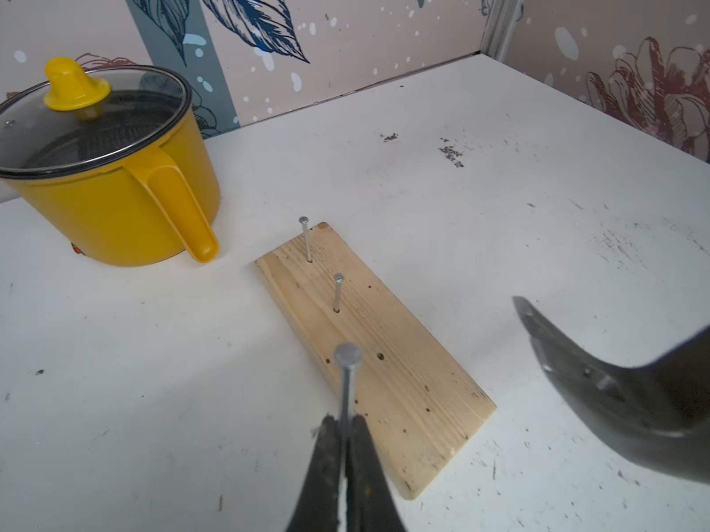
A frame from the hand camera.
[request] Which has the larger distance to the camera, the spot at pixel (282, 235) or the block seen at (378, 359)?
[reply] spot at pixel (282, 235)
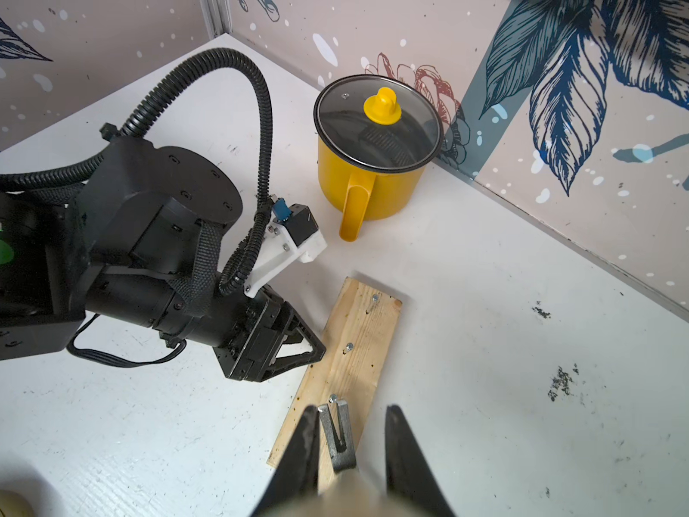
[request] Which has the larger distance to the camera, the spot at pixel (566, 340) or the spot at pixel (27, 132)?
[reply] spot at pixel (27, 132)
